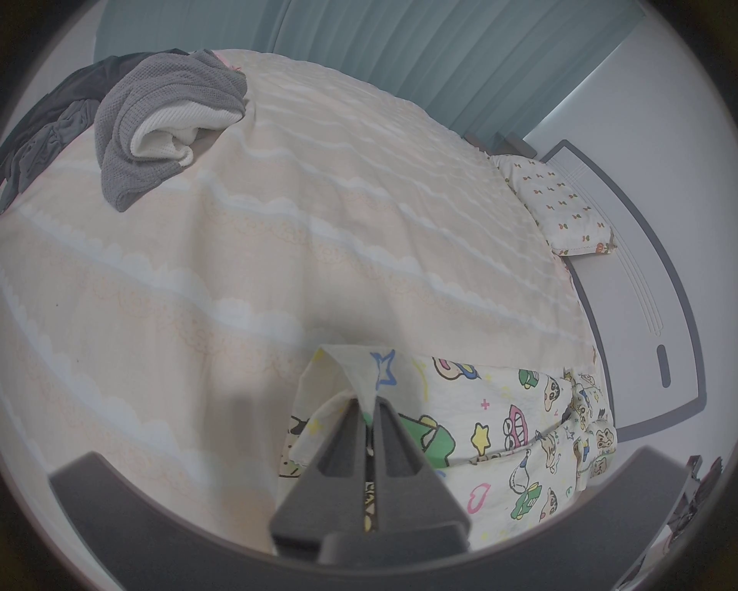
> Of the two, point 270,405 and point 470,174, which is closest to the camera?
Point 270,405
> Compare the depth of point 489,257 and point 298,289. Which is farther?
Point 489,257
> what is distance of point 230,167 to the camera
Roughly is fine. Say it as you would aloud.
Five inches
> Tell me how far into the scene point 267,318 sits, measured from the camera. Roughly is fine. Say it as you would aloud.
Four inches
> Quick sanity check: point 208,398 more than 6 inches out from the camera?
No
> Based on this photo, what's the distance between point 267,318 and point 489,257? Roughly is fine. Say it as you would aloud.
Eleven inches
